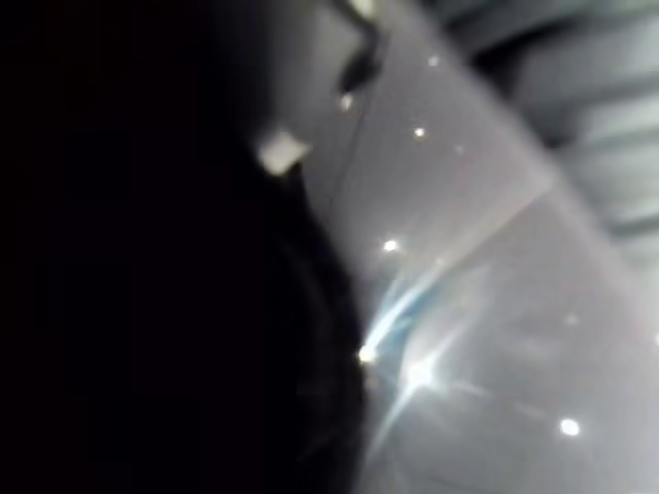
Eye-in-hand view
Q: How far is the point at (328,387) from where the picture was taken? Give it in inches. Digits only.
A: 4.5
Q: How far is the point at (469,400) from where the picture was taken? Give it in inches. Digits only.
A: 4.3
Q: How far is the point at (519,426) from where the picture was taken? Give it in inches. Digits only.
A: 4.1
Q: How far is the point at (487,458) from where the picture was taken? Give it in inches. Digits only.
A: 4.1
